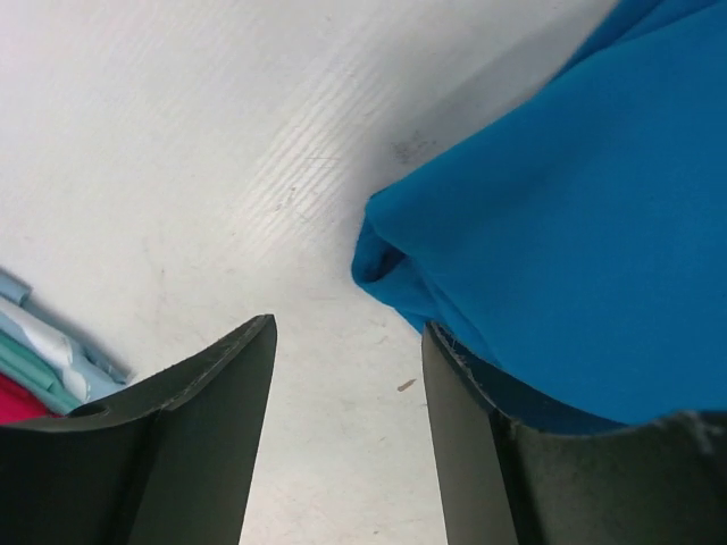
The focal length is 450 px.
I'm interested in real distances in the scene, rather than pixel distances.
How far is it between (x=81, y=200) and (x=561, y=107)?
0.767 feet

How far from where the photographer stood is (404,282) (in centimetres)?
21.7

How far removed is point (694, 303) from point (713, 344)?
2.4 cm

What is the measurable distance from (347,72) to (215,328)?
0.504 ft

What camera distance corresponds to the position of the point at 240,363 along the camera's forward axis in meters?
0.108

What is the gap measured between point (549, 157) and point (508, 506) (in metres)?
0.153

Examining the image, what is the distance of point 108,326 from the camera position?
26.1 cm

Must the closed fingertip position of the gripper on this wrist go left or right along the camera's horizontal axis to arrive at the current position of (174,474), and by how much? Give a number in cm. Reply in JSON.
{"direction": "left", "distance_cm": 2.6}

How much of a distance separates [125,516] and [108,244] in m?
0.212

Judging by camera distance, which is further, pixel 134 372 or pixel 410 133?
pixel 134 372

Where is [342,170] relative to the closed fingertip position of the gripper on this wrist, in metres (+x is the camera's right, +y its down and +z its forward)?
(-0.004, -0.068, 0.063)

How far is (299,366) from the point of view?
0.845ft

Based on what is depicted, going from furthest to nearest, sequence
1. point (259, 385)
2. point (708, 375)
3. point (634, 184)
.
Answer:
1. point (708, 375)
2. point (634, 184)
3. point (259, 385)

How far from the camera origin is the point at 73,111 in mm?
214

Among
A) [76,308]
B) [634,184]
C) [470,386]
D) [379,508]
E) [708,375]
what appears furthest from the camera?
[379,508]

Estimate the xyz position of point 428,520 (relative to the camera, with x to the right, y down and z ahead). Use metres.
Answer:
(0.045, 0.161, 0.295)

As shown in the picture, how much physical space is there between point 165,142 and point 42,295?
12.6 cm

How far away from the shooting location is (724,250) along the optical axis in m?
0.193

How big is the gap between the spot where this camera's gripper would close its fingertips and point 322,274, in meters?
0.088

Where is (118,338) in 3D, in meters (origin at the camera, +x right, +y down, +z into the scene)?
(-0.144, 0.036, 0.264)

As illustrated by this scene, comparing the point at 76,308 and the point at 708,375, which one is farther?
the point at 76,308

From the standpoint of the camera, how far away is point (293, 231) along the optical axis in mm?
226

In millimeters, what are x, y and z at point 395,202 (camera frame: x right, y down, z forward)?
(15, -32, 192)

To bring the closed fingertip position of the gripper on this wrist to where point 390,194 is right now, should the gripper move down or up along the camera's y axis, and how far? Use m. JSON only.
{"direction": "up", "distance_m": 0.053}

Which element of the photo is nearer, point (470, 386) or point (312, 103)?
point (470, 386)

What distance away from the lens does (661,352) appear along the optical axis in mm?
210

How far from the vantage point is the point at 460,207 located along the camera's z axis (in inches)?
7.50
